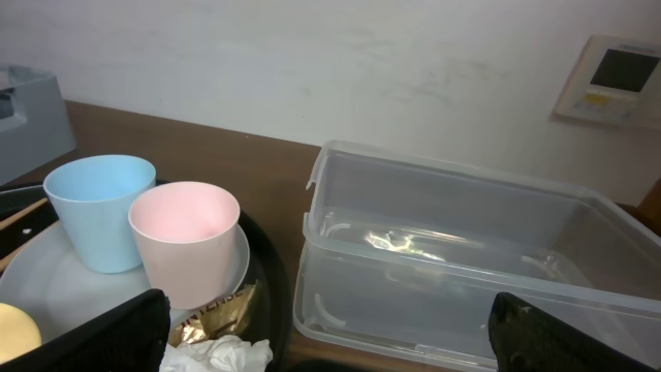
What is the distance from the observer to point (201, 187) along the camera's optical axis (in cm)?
27.5

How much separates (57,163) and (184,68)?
0.830ft

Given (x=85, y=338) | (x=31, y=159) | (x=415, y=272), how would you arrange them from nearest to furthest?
(x=85, y=338)
(x=415, y=272)
(x=31, y=159)

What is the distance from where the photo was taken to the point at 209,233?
0.937 ft

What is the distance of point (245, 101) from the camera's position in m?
0.608

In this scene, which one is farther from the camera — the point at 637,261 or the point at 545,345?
the point at 637,261

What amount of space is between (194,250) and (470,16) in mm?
520

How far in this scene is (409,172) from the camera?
0.390m

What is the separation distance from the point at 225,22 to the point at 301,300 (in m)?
0.468

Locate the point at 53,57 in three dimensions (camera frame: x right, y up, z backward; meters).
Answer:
(-0.494, 0.229, -0.597)

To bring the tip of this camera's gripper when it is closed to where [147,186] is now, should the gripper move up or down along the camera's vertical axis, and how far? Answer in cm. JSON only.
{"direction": "up", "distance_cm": 3.3}

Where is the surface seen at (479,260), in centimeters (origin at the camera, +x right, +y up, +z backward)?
(18.2, -9.1, -39.9)

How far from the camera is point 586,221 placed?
0.383 meters

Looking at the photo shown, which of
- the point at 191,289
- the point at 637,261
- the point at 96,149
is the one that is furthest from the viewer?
the point at 96,149

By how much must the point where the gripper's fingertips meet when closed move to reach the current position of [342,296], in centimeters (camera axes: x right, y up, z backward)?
(1.2, -5.2, -16.7)

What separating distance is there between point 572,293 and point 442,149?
424 mm

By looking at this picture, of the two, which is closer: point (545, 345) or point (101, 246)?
point (545, 345)

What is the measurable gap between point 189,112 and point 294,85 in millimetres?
210

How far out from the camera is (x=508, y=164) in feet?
2.051

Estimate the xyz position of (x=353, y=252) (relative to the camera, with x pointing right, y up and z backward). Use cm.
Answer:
(1.7, -4.5, -22.2)

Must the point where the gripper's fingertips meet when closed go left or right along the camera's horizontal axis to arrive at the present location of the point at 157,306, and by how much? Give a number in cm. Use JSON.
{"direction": "left", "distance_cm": 4.5}

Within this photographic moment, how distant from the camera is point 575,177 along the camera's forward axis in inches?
24.61

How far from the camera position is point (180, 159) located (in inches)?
19.90

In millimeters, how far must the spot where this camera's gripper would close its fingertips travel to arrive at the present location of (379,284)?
158

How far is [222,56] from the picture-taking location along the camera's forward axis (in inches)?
22.54

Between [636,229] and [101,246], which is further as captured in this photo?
[636,229]

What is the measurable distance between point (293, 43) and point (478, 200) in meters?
0.379
